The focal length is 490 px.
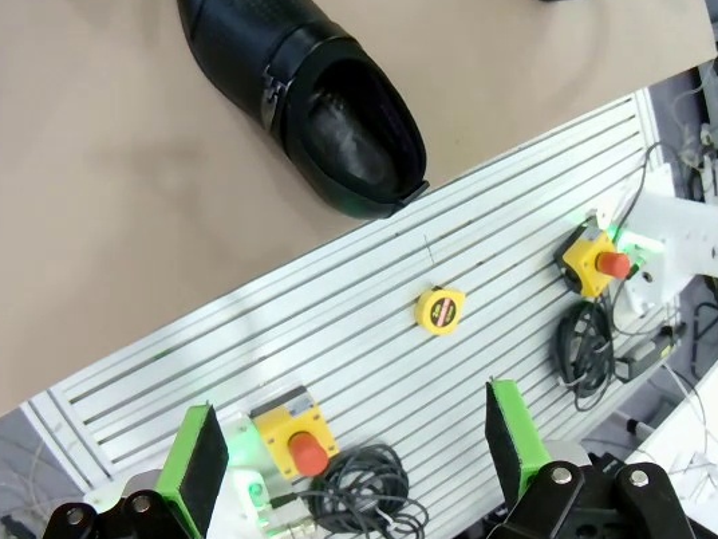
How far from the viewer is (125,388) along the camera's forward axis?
49.5 cm

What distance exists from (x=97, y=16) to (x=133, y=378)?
378 millimetres

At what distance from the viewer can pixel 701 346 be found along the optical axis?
2416 millimetres

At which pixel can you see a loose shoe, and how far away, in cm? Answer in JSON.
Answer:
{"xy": [299, 79], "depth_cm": 28.1}

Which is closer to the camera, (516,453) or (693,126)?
(516,453)

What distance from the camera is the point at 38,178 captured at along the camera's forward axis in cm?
30.3

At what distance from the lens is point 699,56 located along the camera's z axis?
0.585 metres

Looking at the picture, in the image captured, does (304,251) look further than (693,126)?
No

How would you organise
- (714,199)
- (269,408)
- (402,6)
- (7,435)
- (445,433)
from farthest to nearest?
(714,199) → (7,435) → (445,433) → (269,408) → (402,6)

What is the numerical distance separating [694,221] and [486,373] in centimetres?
40.0

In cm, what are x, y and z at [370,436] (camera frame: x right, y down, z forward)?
(1.6, 22.6, 63.6)

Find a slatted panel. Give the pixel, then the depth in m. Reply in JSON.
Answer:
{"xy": [359, 327], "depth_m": 0.595}

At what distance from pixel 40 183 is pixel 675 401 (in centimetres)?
298.3

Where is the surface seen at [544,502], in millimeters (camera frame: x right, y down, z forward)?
(38, 47, 86)

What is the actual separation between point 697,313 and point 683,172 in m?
0.844

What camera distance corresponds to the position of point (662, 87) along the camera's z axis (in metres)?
1.841

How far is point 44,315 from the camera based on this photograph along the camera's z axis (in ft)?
1.062

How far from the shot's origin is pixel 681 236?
2.080ft

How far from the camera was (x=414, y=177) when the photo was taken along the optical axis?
0.324 m
